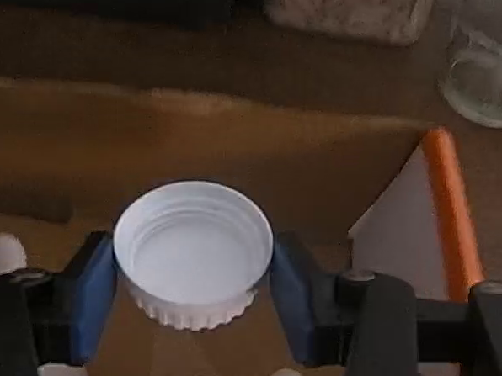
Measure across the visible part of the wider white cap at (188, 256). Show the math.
Real span ≈ 3.2 cm
Edge pixels: (129, 284), (268, 221)
Span in pixels = sqrt((268 - 129)^2 + (284 - 221)^2) = 153 px
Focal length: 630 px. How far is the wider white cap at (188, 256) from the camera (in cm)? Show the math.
Distance = focal length * real span / span in pixels = 630 * 3.2 / 153 = 13.2 cm
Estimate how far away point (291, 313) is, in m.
0.107
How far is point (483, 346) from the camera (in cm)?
7.6
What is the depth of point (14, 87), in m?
0.217
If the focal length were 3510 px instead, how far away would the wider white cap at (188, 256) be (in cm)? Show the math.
Distance = focal length * real span / span in pixels = 3510 * 3.2 / 153 = 73.4 cm
